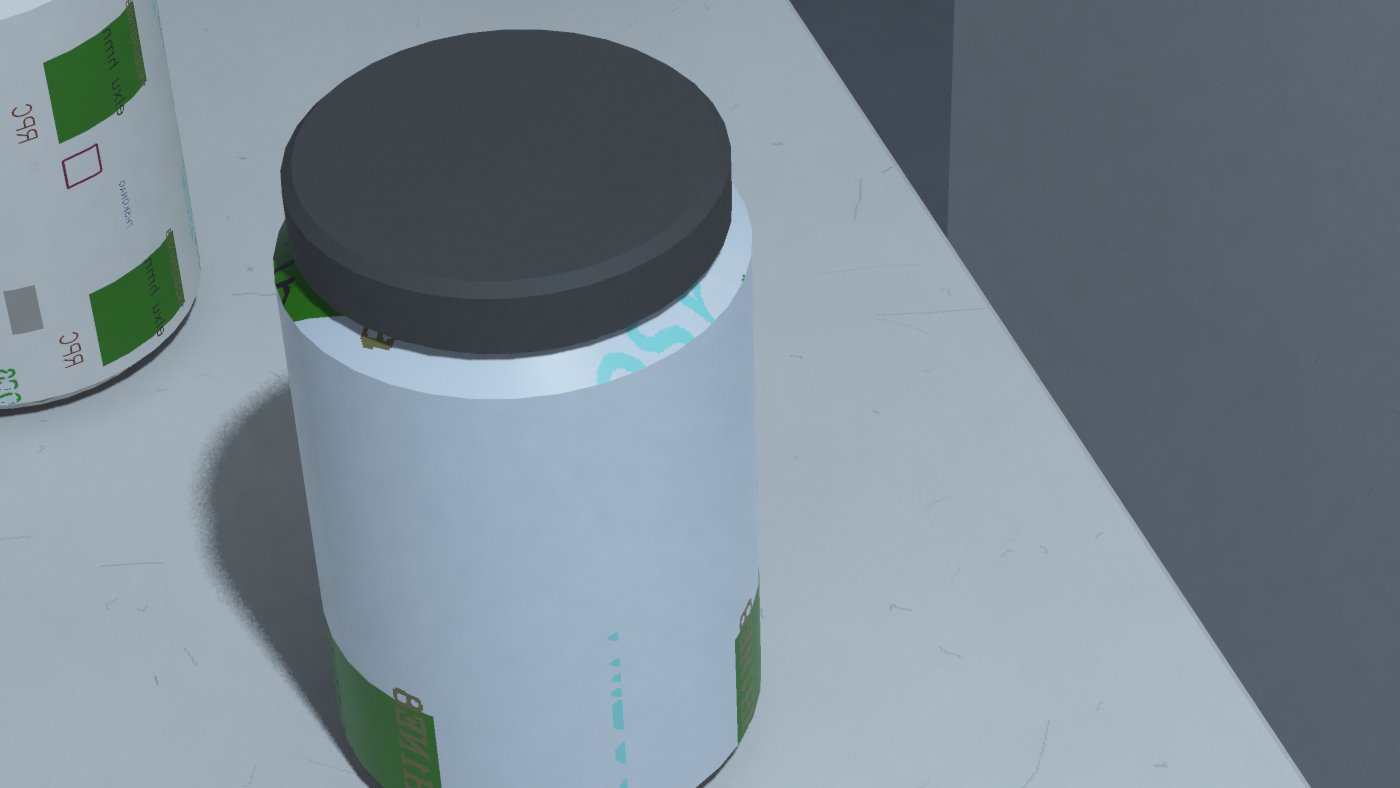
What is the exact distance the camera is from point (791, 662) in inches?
23.93

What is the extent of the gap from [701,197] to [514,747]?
111 mm

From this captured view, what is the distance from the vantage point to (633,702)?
55.1cm

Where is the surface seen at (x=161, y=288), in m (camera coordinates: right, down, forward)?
(-0.117, -0.023, 0.673)

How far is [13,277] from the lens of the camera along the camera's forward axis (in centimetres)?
64.4

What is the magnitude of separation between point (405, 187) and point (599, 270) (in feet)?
0.129

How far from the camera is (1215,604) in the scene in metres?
1.194

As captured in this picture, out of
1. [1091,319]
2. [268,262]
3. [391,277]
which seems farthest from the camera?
[1091,319]

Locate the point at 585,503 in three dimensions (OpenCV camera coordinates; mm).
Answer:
(-19, 18, 517)

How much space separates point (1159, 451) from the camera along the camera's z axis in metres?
1.214

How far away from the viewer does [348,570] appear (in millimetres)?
544

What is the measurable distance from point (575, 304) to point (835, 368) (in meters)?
0.189

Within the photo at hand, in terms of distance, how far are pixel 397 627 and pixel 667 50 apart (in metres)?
0.265

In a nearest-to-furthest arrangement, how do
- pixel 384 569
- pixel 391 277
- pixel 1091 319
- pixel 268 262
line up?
pixel 391 277 → pixel 384 569 → pixel 268 262 → pixel 1091 319

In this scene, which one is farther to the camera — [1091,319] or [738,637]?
[1091,319]

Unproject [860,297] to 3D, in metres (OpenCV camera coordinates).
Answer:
(0.036, -0.022, 0.694)

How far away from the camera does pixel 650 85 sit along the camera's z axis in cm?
53.0

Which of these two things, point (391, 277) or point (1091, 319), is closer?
point (391, 277)

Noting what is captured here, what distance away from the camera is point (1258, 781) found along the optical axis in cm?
58.1

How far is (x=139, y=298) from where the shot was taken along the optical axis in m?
0.667

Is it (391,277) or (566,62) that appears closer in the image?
(391,277)

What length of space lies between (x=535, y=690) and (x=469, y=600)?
2.3 centimetres

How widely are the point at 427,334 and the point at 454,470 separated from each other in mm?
26
